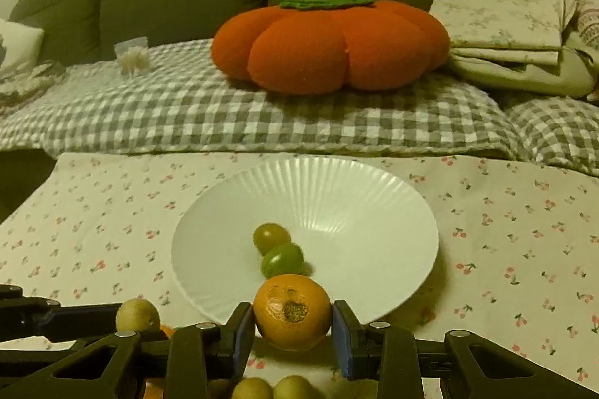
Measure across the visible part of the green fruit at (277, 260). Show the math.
Actual size ≈ 3.3 cm
Edge pixels: (261, 263), (303, 256)
Apparent size = √((303 - 261)² + (263 - 256)²) = 43 px
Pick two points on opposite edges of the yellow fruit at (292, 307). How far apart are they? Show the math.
Actual size ≈ 2.9 cm
Edge pixels: (292, 274), (292, 351)
Apparent size = 351 - 274 = 77 px
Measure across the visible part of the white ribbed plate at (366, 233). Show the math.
Actual size ≈ 20.8 cm
Edge pixels: (173, 239), (438, 239)
Apparent size = 438 - 173 = 265 px
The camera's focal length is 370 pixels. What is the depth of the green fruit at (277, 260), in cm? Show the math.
Depth = focal length · actual size / apparent size = 370 · 3.3 / 43 = 28.4 cm
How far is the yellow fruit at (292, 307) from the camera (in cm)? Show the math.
Depth = focal length · actual size / apparent size = 370 · 2.9 / 77 = 13.9 cm
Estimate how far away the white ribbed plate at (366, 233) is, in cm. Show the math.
Depth = focal length · actual size / apparent size = 370 · 20.8 / 265 = 29.0 cm
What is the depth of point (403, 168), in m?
0.401
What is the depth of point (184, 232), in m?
0.297
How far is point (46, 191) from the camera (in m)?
0.460
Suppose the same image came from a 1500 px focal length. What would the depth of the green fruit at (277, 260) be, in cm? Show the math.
Depth = focal length · actual size / apparent size = 1500 · 3.3 / 43 = 115.1 cm
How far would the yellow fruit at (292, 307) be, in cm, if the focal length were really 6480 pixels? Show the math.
Depth = focal length · actual size / apparent size = 6480 · 2.9 / 77 = 244.1 cm
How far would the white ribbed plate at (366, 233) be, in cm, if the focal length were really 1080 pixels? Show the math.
Depth = focal length · actual size / apparent size = 1080 · 20.8 / 265 = 84.8 cm
